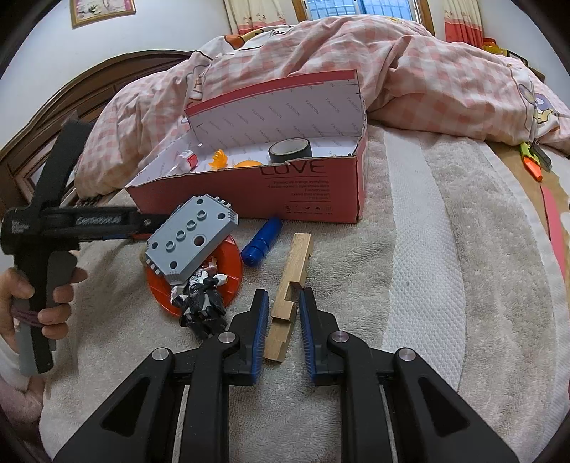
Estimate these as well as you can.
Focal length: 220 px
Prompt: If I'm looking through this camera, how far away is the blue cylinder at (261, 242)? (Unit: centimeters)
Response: 14.3 centimeters

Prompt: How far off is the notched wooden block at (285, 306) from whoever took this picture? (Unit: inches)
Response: 4.3 inches

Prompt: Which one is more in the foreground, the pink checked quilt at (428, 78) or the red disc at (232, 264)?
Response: the red disc

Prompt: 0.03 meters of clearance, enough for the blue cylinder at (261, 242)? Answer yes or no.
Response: yes

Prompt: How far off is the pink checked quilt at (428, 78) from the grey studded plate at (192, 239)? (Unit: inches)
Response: 11.9 inches

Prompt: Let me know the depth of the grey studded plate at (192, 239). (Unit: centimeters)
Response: 12.9 centimeters

